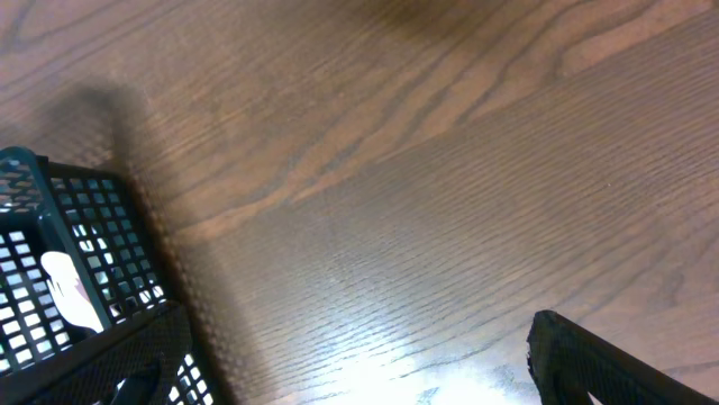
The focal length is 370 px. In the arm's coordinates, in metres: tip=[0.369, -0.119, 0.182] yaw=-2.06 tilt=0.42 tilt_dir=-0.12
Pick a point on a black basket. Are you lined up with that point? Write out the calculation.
Black basket: at (69, 213)
Where the gripper would land: (397, 237)
Gap right in the image ≈ -0.222 m
Gap up in the image ≈ 0.019 m
Image right, in the arm's axes = (cos(yaw), sin(yaw)) = (cos(-2.06), sin(-2.06)) = (-0.470, -0.883)
Image up, in the arm's axes = (-sin(yaw), cos(yaw)) = (0.883, -0.470)
Move = gap right × image right + gap up × image up = -0.222 × (-0.470, -0.883) + 0.019 × (0.883, -0.470) = (0.121, 0.187) m
Goal = tip + move = (0.369, -0.119) + (0.121, 0.187) = (0.490, 0.068) m
Distance to move = √(0.121² + 0.187²) = 0.223 m
Lined up (within 0.02 m)? 0.223 ≥ 0.02, so no
